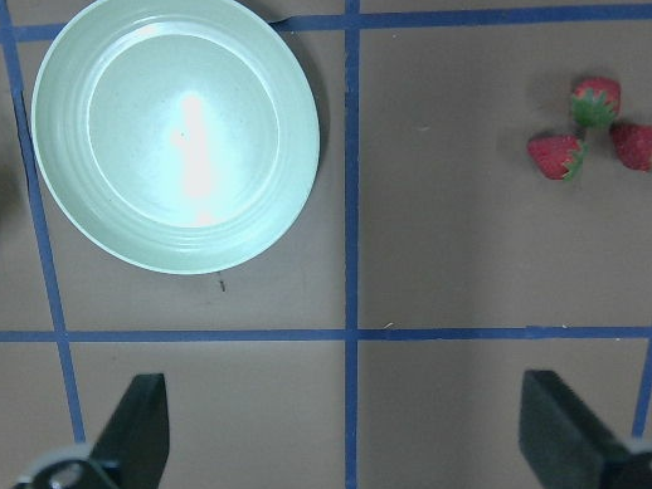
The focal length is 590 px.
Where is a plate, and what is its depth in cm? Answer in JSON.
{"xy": [174, 122], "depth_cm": 41.4}
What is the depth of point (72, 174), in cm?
41.7
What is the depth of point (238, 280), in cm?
46.0
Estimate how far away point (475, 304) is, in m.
0.460
